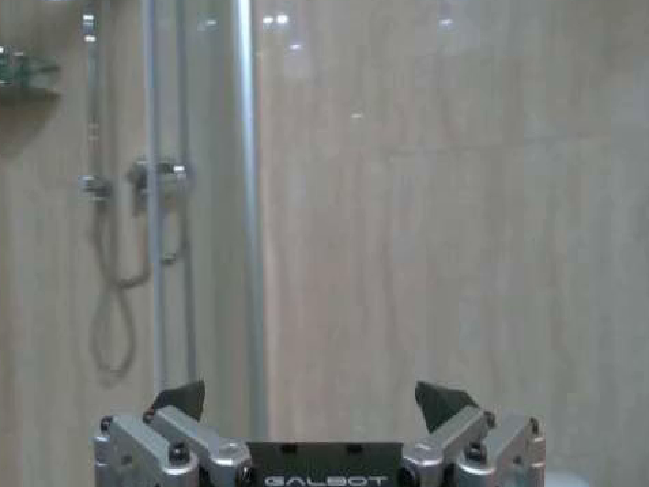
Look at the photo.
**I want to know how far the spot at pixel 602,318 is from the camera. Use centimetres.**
Approximately 112.8 centimetres.

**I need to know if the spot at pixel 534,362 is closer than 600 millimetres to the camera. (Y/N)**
N.

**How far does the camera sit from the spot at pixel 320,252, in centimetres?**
About 123.0 centimetres from the camera.

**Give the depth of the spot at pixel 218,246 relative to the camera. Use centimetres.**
It's roughly 127.2 centimetres from the lens.

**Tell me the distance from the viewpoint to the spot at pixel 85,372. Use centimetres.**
133.6 centimetres, roughly.

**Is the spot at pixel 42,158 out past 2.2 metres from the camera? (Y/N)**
N.

